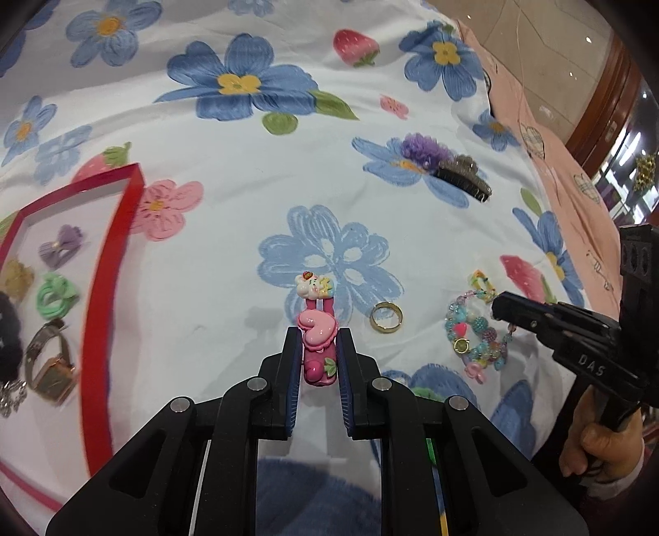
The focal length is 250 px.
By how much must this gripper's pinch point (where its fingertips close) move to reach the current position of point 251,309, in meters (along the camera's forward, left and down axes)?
(0.029, 0.042, -0.010)

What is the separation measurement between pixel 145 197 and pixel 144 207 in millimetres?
15

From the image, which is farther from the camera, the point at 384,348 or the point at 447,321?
the point at 447,321

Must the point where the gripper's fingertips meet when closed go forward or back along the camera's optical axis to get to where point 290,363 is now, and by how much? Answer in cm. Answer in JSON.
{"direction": "back", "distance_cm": 3.8}

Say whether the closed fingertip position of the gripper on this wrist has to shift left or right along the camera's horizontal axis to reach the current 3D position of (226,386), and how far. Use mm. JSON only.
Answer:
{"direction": "left", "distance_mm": 51}

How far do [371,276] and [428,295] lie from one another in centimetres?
5.1

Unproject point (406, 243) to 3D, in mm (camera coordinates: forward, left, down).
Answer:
(220, -80, -26)

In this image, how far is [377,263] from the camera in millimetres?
201

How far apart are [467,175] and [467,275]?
0.582 ft

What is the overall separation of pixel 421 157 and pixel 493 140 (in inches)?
12.70

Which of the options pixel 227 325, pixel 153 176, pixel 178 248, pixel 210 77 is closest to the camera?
pixel 227 325

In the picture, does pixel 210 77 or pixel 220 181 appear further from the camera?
pixel 210 77

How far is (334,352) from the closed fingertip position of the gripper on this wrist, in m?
0.017

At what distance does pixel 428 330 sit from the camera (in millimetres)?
173

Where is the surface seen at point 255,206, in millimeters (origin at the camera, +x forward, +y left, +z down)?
(206, 52, -55)

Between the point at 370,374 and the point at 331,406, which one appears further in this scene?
the point at 331,406

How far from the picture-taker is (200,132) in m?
0.253

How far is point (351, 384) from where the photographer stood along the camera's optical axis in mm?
82

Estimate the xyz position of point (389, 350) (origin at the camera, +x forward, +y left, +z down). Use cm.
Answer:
(15.8, -4.7, 5.2)

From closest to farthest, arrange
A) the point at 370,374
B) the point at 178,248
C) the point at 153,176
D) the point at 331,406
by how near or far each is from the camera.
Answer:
the point at 370,374 < the point at 331,406 < the point at 178,248 < the point at 153,176

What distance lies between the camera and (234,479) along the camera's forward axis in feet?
0.137

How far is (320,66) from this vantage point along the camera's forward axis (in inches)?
15.79

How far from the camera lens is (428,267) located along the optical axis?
0.685 feet

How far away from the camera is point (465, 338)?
17.2 centimetres

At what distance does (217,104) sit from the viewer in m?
0.286

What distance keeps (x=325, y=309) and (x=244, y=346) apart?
56 mm

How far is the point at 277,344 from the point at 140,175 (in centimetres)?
20.0
